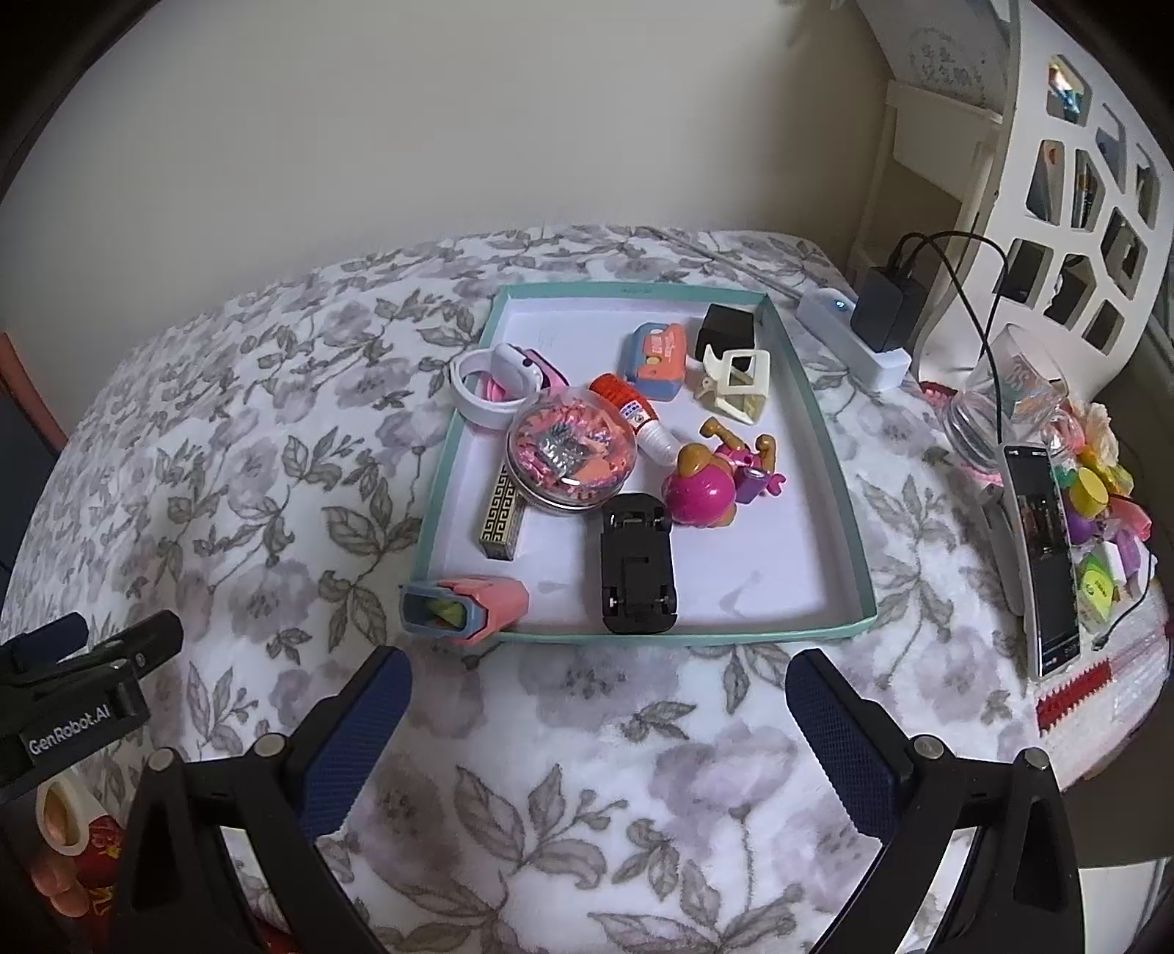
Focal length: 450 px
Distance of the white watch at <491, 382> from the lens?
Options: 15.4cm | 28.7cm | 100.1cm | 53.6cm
28.7cm
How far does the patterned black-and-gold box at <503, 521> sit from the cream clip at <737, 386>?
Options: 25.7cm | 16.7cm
16.7cm
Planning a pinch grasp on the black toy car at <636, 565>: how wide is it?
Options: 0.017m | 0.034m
0.034m
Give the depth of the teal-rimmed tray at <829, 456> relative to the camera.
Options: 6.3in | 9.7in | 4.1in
9.7in
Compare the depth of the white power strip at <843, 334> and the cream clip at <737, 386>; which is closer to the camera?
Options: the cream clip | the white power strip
the cream clip
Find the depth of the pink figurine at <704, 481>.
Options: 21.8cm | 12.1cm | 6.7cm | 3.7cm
21.8cm
